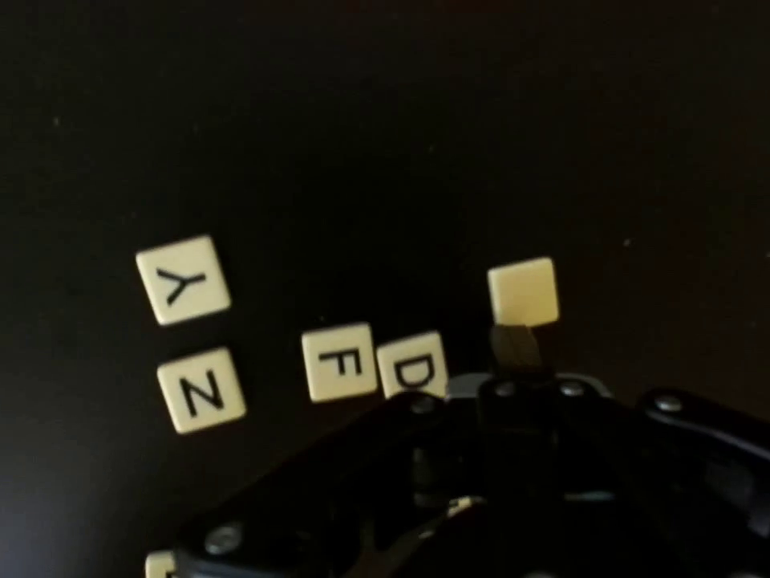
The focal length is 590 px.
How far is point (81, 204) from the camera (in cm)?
14.5
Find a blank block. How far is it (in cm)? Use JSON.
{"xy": [524, 291], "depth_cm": 17.2}
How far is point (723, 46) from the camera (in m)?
0.168
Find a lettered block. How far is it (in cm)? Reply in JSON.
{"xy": [200, 386], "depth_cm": 15.9}
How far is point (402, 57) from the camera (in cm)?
15.2
